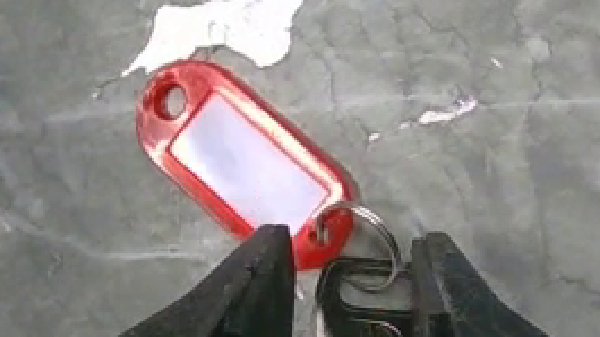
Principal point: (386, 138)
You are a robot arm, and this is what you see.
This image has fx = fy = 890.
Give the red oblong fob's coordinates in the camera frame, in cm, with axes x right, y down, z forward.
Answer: -3.2, -0.1, 16.6
